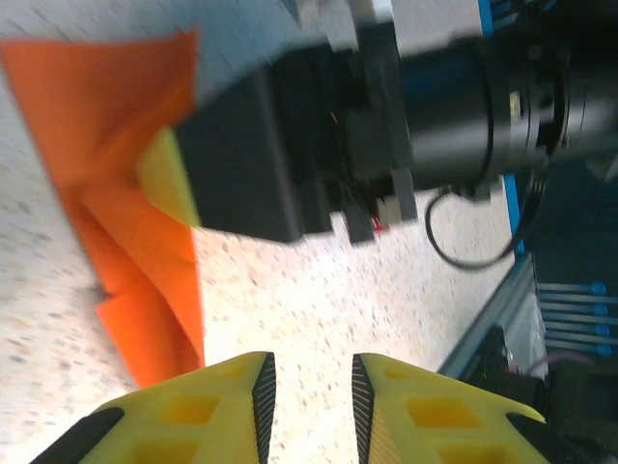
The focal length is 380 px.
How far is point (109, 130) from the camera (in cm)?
15.4
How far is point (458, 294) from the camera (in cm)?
40.9
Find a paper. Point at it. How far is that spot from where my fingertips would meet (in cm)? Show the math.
Where the fingertips would meet: at (314, 369), depth ≈ 9.3 cm
Paper: at (126, 232), depth ≈ 15.3 cm
Ahead = object depth - fingertip depth = 15.3 - 9.3 = 6.0 cm
Right of the fingertips ≈ -7.6 cm
Down from the fingertips ≈ -3.4 cm
Distance = √(ahead² + right² + down²) = √(6.0² + (-7.6)² + (-3.4)²) = 10.3 cm
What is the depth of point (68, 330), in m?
0.141
